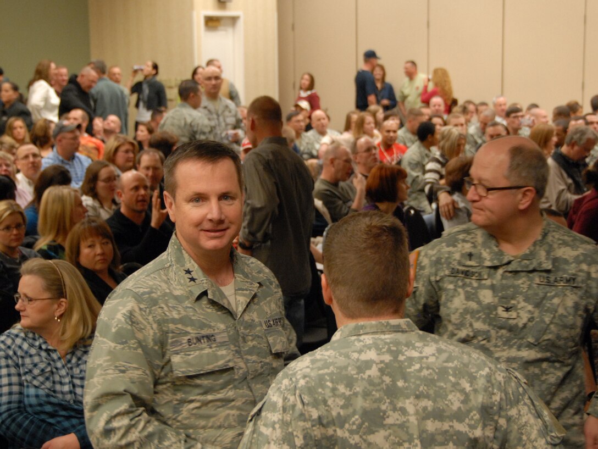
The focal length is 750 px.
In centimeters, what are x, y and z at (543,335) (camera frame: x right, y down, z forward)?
(69, 32, 212)

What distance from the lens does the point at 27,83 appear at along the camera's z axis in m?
14.5

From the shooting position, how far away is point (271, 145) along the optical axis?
3973 mm

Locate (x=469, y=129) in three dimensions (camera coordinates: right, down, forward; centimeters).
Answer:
(209, -116, 916)

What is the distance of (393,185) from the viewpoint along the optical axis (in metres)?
4.46

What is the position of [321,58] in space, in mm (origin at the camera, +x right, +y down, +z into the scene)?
(421, -3139, 14125)

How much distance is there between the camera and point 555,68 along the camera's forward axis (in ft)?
37.1

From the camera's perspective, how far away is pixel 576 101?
413 inches

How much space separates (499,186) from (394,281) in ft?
3.16

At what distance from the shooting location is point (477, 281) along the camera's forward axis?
2.20 meters

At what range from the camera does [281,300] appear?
1893 millimetres

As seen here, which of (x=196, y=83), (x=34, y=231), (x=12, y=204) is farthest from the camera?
(x=196, y=83)

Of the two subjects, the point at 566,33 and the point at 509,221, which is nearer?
the point at 509,221

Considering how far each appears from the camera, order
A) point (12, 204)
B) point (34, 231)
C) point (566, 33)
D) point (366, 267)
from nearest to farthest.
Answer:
point (366, 267), point (12, 204), point (34, 231), point (566, 33)

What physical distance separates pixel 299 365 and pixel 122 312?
0.45m

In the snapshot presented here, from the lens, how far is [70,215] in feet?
13.6

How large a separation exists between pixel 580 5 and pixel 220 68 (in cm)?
540

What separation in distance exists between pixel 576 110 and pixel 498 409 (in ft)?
31.6

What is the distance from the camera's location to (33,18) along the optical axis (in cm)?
1451

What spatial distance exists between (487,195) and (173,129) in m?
5.03

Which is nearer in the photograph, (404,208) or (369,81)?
(404,208)

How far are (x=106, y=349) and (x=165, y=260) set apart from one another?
27 centimetres

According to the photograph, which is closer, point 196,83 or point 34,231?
point 34,231
